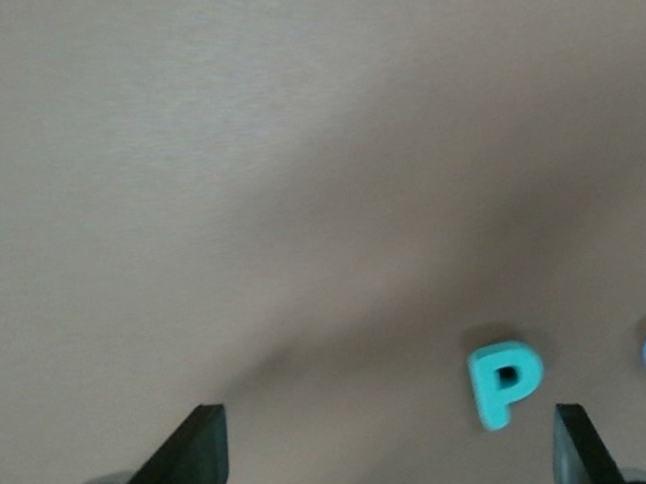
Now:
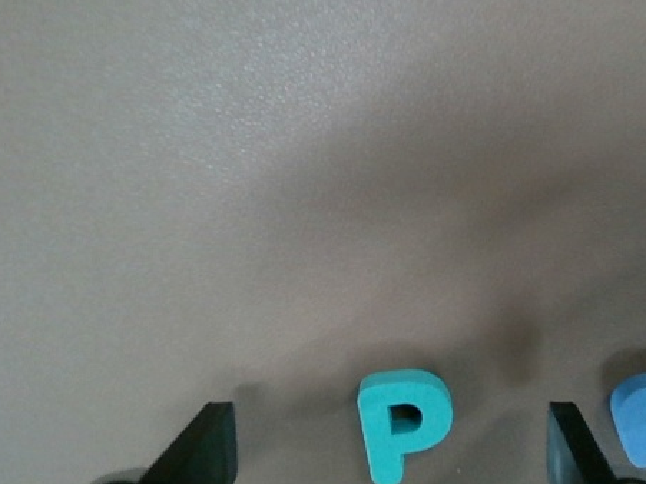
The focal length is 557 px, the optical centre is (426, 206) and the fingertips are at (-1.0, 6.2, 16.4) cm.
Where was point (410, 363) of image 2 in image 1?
[504, 337]
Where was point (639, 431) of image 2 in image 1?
out of view
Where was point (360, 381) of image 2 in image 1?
[468, 354]
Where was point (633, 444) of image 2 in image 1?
out of view
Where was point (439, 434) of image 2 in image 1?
[533, 385]
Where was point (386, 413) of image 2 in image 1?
[493, 375]
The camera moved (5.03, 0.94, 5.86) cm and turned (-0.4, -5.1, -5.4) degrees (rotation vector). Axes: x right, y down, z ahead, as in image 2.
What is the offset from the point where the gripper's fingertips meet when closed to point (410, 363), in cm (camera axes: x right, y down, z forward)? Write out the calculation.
In image 1: (504, 337)
Lens distortion: small
With the camera's turn undone = (504, 337) rotated by (0.4, 5.1, 5.4) degrees = (542, 344)
Shift in x = 542 - 410 = 132 px
Pixels from centre = 542 - 426 = 116 px
Depth = (focal length * move right - pixels from centre * move ahead) / shift = (557 * 5.03 - 116 * 5.86) / 132 = (2801.71 - 679.76) / 132 = 2121.95 / 132 = 16.1 cm
Right of the camera = (x - centre x) * depth / focal length = (410 - 426) * 16.1 / 557 = -0.5 cm
Down from the camera = (y - centre y) * depth / focal length = (363 - 206) * 16.1 / 557 = 4.5 cm
From the fingertips = (right, down, depth) - fingertips = (-0.5, 4.5, 16.1) - (-1.0, 6.2, 16.4) = (0.5, -1.7, -0.3) cm
If I closed now, would that point be between the fingertips? maybe
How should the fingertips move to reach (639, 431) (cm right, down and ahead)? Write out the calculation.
In image 1: out of view, so can't triangulate
Depth by eye ≈ 15.4 cm
Right of the camera = (x - centre x) * depth / focal length = (639 - 426) * 15.4 / 557 = 5.9 cm
Down from the camera = (y - centre y) * depth / focal length = (431 - 206) * 15.4 / 557 = 6.2 cm
From the fingertips = (right, down, depth) - fingertips = (5.9, 6.2, 15.4) - (-1.0, 6.2, 16.4) = (6.9, 0.0, -1.0) cm
If I closed now, would that point be between the fingertips? no
